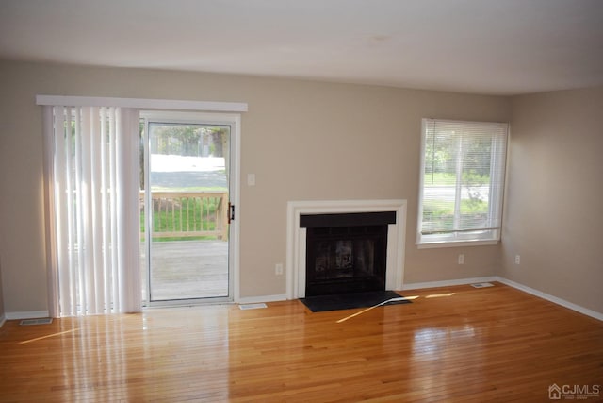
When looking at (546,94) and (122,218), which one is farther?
(546,94)

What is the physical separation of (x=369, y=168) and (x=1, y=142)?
3450 millimetres

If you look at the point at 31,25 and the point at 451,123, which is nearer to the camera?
the point at 31,25

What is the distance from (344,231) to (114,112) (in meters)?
2.56

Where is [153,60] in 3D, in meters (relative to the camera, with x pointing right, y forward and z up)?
(-1.20, 3.73, 1.14)

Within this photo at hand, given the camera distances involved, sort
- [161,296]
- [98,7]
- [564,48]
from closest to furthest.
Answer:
[98,7] → [564,48] → [161,296]

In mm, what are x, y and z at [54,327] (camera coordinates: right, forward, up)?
(-2110, 3928, -1077)

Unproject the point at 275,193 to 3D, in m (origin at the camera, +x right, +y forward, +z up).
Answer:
(-0.26, 4.66, 0.09)

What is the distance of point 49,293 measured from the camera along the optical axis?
162 inches

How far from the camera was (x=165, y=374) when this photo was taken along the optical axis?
126 inches

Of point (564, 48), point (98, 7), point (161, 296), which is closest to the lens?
point (98, 7)

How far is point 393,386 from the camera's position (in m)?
3.12

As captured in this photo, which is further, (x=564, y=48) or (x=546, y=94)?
(x=546, y=94)

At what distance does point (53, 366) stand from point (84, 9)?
2424 millimetres

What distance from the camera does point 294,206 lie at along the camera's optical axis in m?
4.73

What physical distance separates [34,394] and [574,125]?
5256mm

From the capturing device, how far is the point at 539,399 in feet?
9.81

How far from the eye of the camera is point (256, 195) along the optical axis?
4.60 m

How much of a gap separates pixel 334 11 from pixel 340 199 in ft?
9.07

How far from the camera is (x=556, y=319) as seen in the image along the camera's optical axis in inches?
175

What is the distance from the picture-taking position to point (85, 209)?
4086mm

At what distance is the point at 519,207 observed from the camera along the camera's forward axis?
543 centimetres

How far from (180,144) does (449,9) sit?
2.93m
